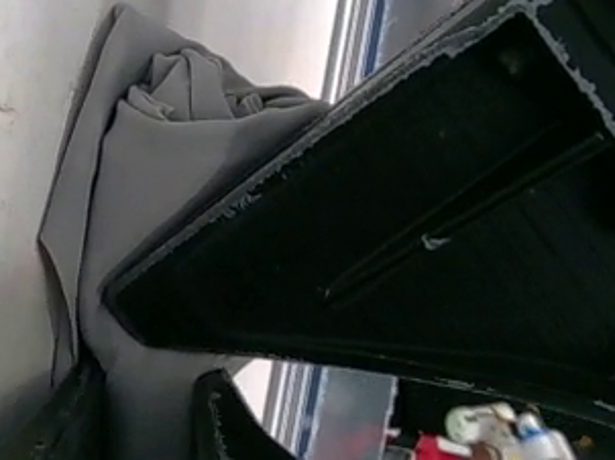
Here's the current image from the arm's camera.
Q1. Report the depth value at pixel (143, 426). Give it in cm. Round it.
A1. 14 cm.

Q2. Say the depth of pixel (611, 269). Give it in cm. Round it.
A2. 12 cm.

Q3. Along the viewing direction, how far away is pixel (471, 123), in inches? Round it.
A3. 5 in.

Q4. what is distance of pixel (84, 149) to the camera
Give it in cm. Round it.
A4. 13 cm.

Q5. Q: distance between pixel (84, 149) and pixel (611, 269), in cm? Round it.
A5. 8 cm.

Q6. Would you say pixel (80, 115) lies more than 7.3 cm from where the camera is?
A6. Yep.

